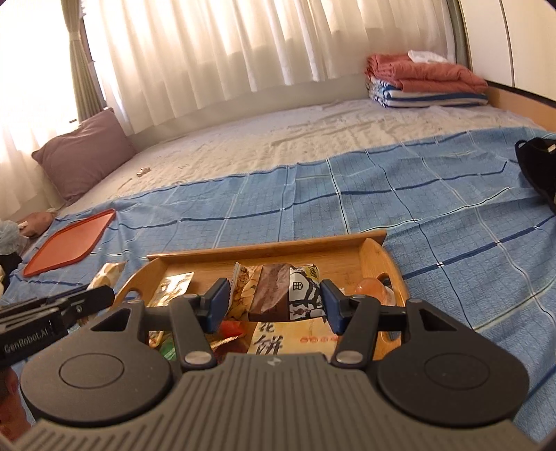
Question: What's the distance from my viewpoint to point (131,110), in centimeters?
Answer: 138.1

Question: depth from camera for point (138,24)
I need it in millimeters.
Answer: 1059

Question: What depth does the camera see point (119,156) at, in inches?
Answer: 53.4

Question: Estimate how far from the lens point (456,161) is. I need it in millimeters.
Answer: 469

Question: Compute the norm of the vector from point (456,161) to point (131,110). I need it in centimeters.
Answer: 171.7

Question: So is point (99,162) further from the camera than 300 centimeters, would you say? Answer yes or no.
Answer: No.

